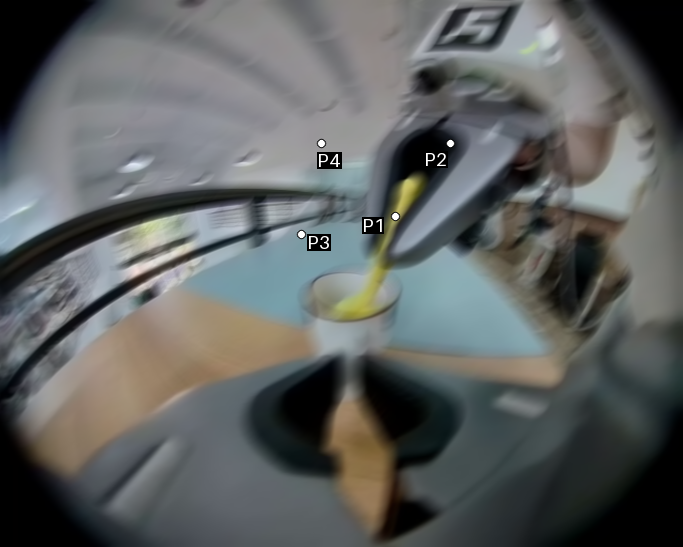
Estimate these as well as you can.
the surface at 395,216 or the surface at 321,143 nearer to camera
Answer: the surface at 395,216
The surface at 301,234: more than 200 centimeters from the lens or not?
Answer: no
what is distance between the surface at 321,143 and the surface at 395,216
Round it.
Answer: roughly 576 centimeters
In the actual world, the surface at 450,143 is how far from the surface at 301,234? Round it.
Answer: roughly 83 centimeters
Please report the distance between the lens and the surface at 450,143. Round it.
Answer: roughly 7 centimeters
